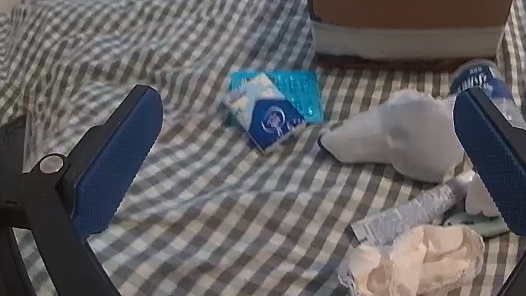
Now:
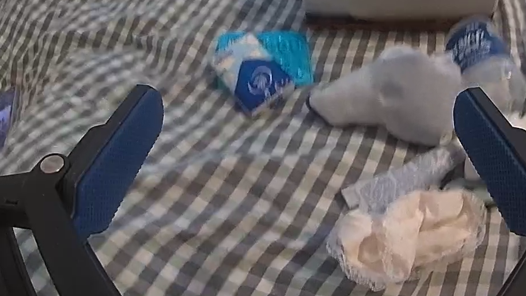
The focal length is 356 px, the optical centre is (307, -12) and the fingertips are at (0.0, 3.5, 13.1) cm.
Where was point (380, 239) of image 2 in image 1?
[388, 270]
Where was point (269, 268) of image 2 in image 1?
[283, 295]
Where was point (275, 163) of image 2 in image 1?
[289, 200]
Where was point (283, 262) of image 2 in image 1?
[297, 290]
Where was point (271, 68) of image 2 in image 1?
[283, 107]
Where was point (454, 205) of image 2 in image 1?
[455, 239]
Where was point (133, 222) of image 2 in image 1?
[156, 254]
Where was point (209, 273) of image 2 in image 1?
out of view
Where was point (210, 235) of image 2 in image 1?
[229, 266]
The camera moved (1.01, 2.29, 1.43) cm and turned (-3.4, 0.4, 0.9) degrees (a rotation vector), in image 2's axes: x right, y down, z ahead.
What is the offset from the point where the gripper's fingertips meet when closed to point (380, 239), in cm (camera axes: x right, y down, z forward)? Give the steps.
In image 1: (388, 270)
Lens distortion: too large to triangulate
Depth: about 16.5 cm
Right of the camera: about 4.3 cm
Down from the camera: about 14.5 cm
From the fingertips = (right, down, depth) - fingertips = (4.3, 14.5, 16.5) - (0.0, 3.5, 13.1) = (4.3, 11.0, 3.4) cm
Between the fingers? no
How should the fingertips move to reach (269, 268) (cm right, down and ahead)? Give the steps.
In image 1: (283, 295)
Lens distortion: too large to triangulate
Depth: about 17.4 cm
Right of the camera: about -2.4 cm
Down from the camera: about 17.9 cm
From the fingertips = (right, down, depth) - fingertips = (-2.4, 17.9, 17.4) - (0.0, 3.5, 13.1) = (-2.4, 14.4, 4.3) cm
Between the fingers? no
